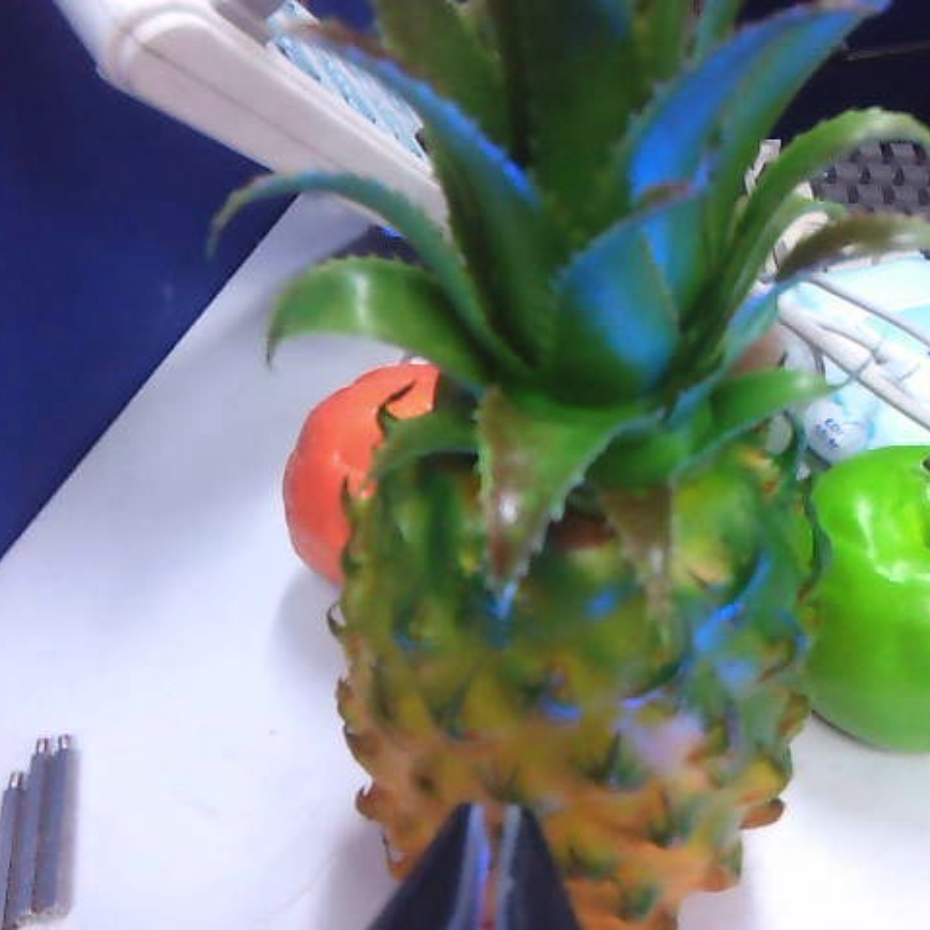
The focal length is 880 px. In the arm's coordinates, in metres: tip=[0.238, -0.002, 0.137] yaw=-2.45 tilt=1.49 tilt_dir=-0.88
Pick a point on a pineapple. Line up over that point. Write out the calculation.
Pineapple: pixel (572, 638)
Spot straight below the gripper: below the image
Offset right in the image ≈ 0.009 m
Offset up in the image ≈ 0.037 m
Image right, in the arm's axes = (cos(yaw), sin(yaw)) = (cos(-2.45), sin(-2.45)) = (-0.770, -0.638)
Image up, in the arm's axes = (-sin(yaw), cos(yaw)) = (0.638, -0.770)
Move = offset right × image right + offset up × image up = 0.009 × (-0.770, -0.638) + 0.037 × (0.638, -0.770) = (0.017, -0.034) m
New position = tip + move = (0.238, -0.002) + (0.017, -0.034) = (0.255, -0.036) m
Length of the move = √(0.017² + (-0.034)²) = 0.038 m
Already lined up (within 0.02 m)? 0.038 ≥ 0.02, so no
